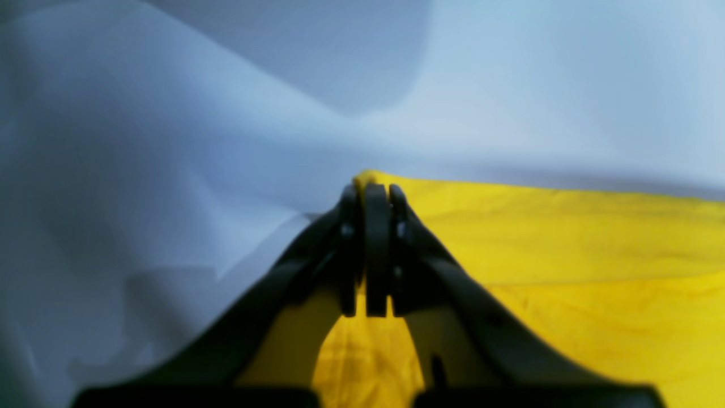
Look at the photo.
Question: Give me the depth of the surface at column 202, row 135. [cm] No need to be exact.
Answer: The estimated depth of the surface at column 202, row 135 from the camera is 20 centimeters.

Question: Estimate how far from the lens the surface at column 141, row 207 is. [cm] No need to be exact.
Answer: Along the camera's viewing axis, the surface at column 141, row 207 is 19 centimeters out.

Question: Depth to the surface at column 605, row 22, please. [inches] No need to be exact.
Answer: The surface at column 605, row 22 has a depth from the camera of 9 inches.

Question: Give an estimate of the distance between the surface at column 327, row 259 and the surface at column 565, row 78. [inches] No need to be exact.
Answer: Measured point to point, the surface at column 327, row 259 and the surface at column 565, row 78 are 9 inches apart.

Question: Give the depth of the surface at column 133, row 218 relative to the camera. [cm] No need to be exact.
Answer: The surface at column 133, row 218 appears at a camera distance of 19 centimeters.

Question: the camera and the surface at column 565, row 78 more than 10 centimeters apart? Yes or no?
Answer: Yes

